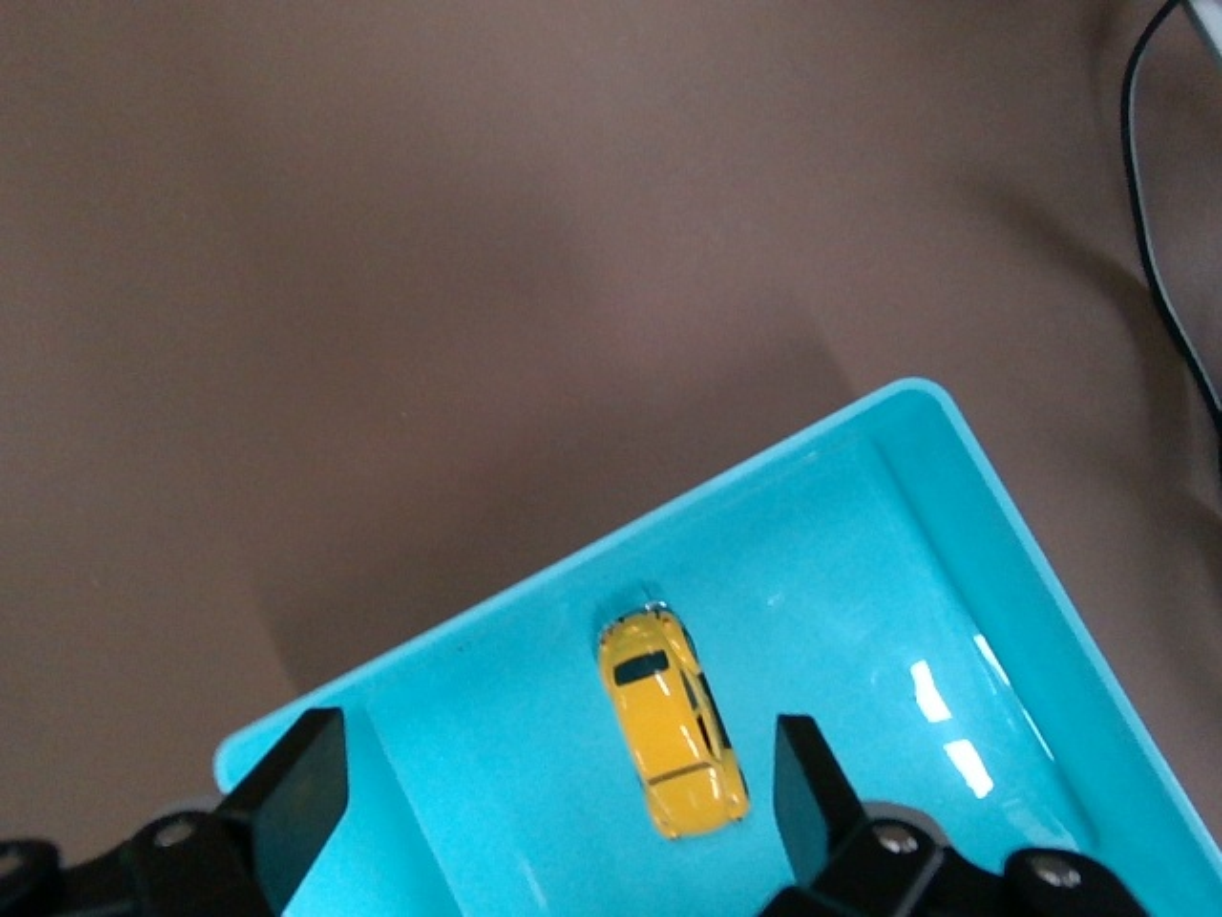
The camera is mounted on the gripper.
Confirm or deny: the car is wider than 0.02 m. Answer in JSON.
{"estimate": true}
How long does the car measure from end to end? Give it in m. No need to be exact. Answer in JSON.
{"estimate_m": 0.10}
Between the car and the bin, which is further from where the shot was taken? Answer in JSON.
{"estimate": "car"}
